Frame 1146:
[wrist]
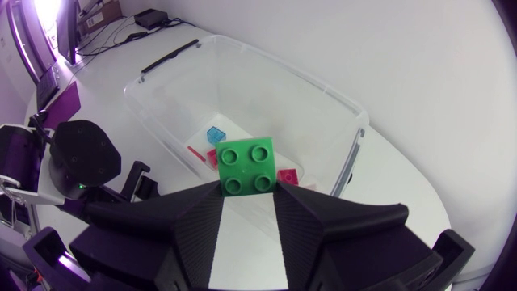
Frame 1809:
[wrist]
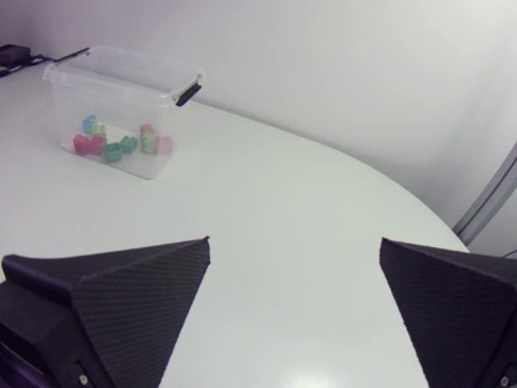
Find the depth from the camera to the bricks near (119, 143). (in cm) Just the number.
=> 44.1
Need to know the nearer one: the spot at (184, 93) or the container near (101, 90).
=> container near (101, 90)
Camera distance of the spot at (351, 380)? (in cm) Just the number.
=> 29.3
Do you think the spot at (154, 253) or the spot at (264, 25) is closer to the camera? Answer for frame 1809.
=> spot at (154, 253)
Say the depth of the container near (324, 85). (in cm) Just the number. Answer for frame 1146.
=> 22.3
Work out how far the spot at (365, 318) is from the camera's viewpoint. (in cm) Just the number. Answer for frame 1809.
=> 37.5
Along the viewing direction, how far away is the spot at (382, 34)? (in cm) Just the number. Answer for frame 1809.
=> 56.2
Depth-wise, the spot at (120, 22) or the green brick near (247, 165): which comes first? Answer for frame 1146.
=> green brick near (247, 165)
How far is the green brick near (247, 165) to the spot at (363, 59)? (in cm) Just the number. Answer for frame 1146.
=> 41.4
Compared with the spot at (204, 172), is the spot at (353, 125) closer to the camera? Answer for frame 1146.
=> No.
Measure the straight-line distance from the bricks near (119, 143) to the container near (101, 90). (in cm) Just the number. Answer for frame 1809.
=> 10.7
